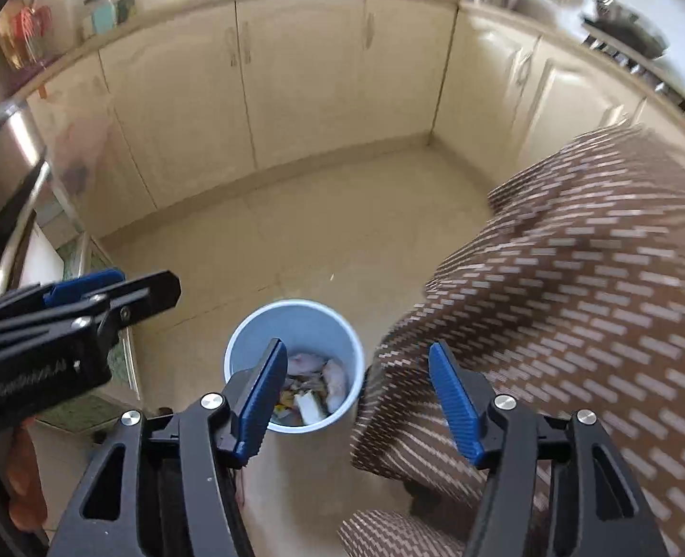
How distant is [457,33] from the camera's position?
82.5 centimetres

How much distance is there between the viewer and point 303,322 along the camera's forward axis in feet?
1.887

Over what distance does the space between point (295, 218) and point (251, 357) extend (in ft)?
2.000

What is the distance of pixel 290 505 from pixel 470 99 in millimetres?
1496

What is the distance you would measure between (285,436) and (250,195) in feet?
2.868

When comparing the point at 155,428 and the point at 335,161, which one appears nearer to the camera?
the point at 155,428

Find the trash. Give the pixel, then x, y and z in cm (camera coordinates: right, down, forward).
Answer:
(310, 392), at (-7.3, 25.4, 62.1)

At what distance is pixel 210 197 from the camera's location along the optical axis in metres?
1.033

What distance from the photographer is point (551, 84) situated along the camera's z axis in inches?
24.31

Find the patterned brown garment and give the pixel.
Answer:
(596, 303)

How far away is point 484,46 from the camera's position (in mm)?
760

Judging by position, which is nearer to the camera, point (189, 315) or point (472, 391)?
point (472, 391)

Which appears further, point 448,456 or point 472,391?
point 448,456

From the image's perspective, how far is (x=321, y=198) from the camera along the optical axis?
1.094m

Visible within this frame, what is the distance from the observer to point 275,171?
1.095m

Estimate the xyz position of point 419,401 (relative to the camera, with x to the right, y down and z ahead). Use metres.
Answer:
(0.063, 0.103, 0.224)

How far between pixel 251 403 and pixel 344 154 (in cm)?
123.7

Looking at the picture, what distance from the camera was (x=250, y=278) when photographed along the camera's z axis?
0.886m

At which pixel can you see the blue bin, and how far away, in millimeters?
(331,327), 552 millimeters

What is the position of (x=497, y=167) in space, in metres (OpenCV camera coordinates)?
(0.629, -0.452, 1.023)
